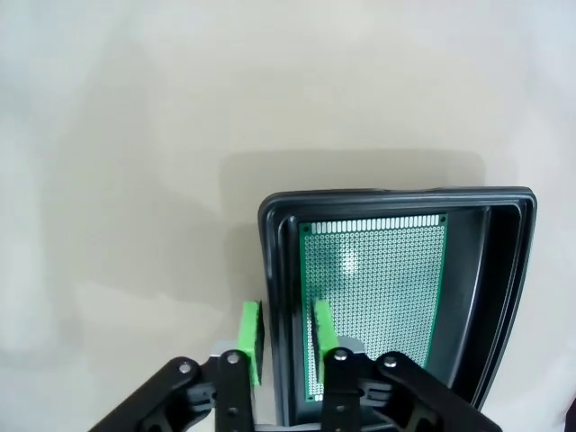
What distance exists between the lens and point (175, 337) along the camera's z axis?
173 mm

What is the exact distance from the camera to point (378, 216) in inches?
6.04

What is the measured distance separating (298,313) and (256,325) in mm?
43

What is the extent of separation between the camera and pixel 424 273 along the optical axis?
0.17m

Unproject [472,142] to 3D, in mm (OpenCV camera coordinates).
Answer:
(99, -42, 153)

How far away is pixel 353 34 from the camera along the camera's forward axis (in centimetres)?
13.5

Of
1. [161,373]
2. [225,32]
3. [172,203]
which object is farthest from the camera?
[172,203]

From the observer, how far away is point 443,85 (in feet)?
0.47

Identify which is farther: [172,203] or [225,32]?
[172,203]

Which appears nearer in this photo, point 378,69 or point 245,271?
point 378,69

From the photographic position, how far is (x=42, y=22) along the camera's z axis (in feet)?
0.39

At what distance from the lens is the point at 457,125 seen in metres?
0.15

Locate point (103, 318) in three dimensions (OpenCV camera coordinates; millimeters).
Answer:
(-112, 59, 168)

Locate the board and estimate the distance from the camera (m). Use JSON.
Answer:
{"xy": [378, 288], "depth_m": 0.170}

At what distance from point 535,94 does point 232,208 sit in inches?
7.49

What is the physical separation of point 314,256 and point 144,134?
0.10m

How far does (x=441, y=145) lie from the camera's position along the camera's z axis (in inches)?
6.00

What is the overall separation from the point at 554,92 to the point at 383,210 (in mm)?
151
